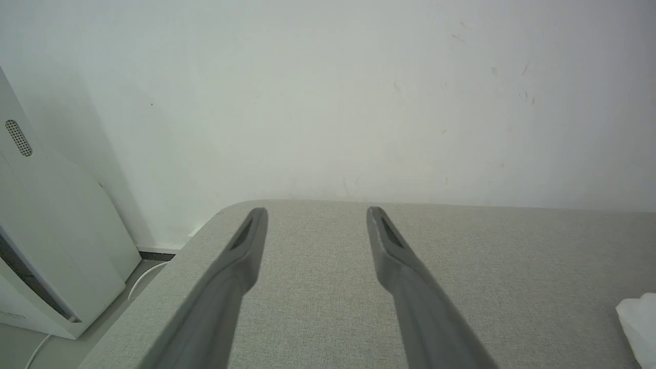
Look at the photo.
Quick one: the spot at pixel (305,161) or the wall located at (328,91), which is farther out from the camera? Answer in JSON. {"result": "spot at pixel (305,161)"}
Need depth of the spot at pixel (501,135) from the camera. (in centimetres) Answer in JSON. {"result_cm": 57}
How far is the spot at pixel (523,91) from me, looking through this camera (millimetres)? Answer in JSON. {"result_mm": 526}
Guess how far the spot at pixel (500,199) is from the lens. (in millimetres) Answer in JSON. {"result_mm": 641}
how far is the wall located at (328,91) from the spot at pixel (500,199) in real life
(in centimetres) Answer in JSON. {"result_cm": 52}
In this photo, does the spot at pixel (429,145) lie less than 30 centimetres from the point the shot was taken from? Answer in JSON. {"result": false}
